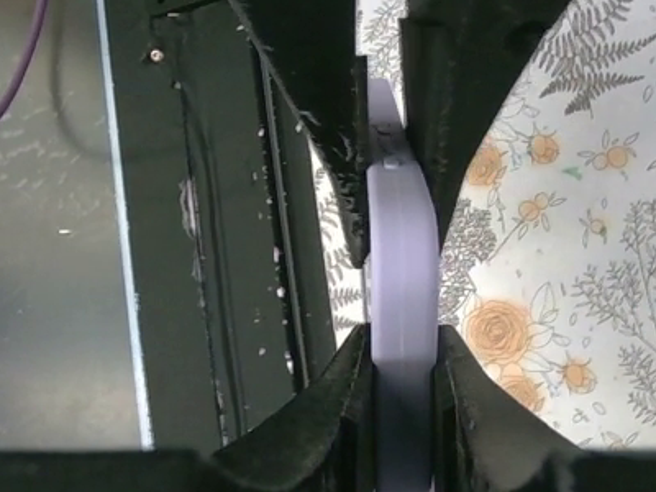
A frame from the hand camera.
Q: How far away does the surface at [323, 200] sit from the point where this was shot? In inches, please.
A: 17.5
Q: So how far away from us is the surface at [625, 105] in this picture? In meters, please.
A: 0.366
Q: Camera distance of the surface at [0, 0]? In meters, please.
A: 0.574
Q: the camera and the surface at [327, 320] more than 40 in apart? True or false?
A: false
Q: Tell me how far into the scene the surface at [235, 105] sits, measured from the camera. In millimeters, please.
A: 475
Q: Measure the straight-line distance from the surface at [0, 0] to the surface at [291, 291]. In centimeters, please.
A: 36.2
